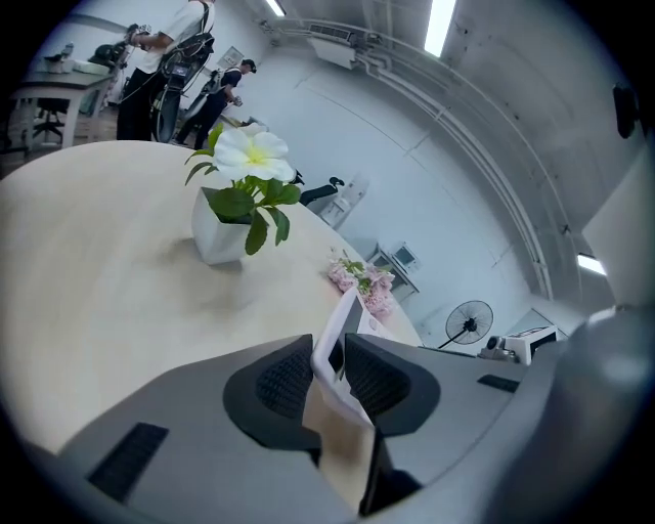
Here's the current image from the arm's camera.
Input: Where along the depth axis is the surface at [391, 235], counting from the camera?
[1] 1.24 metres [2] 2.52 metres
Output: 2
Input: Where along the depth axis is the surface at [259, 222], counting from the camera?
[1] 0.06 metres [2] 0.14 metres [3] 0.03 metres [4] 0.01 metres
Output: 2
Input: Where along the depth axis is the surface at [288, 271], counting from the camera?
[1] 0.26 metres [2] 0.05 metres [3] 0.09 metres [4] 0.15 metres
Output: 1
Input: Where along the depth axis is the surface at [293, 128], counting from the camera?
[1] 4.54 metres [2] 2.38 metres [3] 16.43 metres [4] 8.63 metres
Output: 2
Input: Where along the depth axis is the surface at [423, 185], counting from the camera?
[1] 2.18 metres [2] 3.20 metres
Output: 1
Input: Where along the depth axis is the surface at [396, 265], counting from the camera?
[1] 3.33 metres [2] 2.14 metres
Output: 2
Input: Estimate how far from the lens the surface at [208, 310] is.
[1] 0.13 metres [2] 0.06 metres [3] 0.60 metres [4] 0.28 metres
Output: 1
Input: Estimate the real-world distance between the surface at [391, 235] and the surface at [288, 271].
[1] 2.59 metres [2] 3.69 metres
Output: 1
